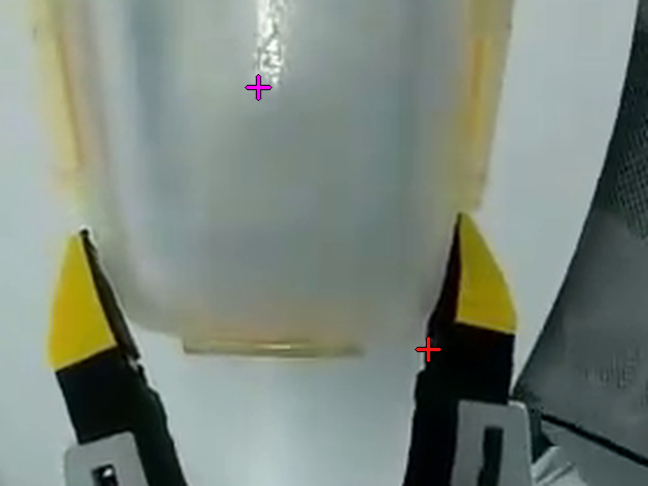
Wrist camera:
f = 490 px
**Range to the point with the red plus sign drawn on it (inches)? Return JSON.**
{"estimate_in": 5.9}

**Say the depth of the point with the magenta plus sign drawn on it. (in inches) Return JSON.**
{"estimate_in": 6.2}

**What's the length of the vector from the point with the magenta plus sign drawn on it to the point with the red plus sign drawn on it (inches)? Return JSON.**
{"estimate_in": 4.0}

